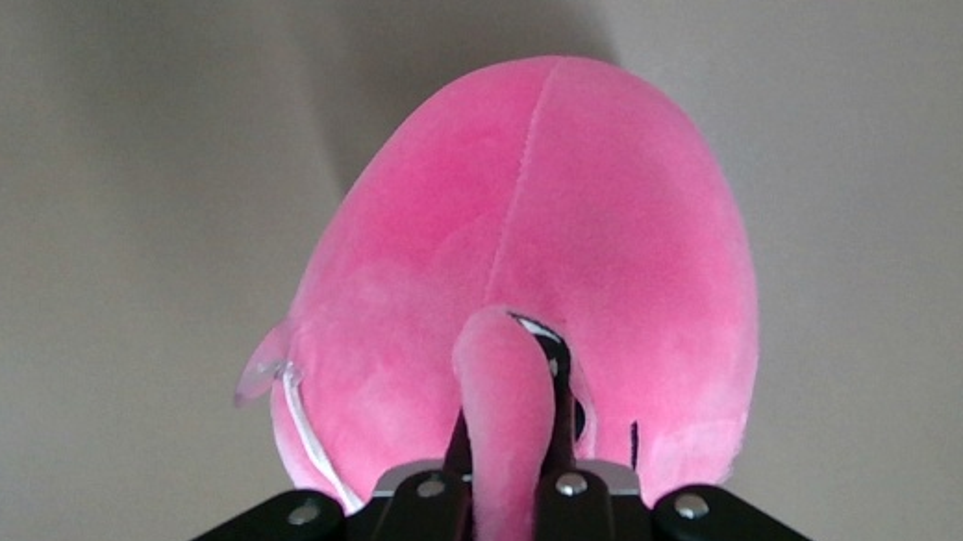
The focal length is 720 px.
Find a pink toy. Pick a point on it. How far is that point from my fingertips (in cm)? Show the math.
Where the fingertips would meet: at (518, 428), depth ≈ 16.4 cm
Pink toy: at (550, 191), depth ≈ 19.0 cm
Ahead = object depth − fingertip depth = 19.0 − 16.4 = 2.6 cm
Right of the fingertips ≈ 0.7 cm
Down from the fingertips ≈ -5.3 cm
Straight-line distance = √(ahead² + right² + down²) = √(2.6² + 0.7² + (-5.3)²) = 5.9 cm
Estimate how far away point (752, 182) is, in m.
0.41
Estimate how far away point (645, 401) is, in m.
0.18
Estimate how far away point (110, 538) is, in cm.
45.0
